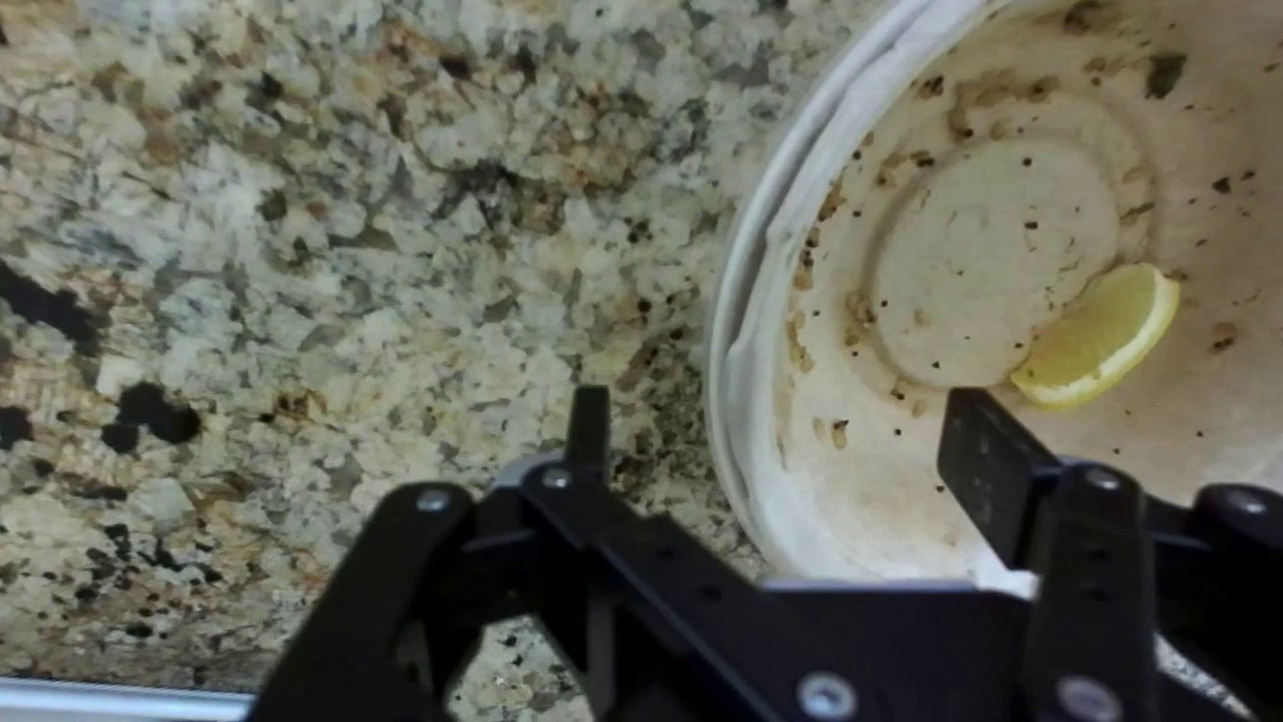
### What would you say the width of the lemon wedge located at x=1097, y=336 is?
Around 2.6 cm, I'd say.

